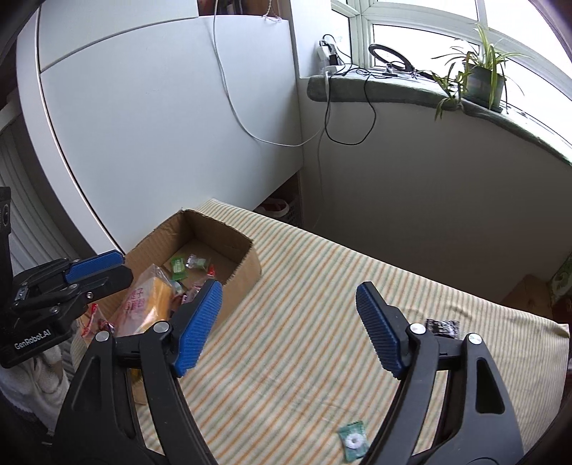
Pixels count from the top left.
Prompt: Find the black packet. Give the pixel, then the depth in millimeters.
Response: (443,327), 197 mm

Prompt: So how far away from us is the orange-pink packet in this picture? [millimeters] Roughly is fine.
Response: 199 mm.

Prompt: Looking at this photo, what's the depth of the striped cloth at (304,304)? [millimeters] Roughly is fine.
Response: 264 mm.

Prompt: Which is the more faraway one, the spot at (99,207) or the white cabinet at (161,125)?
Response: The white cabinet at (161,125).

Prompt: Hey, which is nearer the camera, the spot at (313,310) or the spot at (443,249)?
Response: The spot at (313,310).

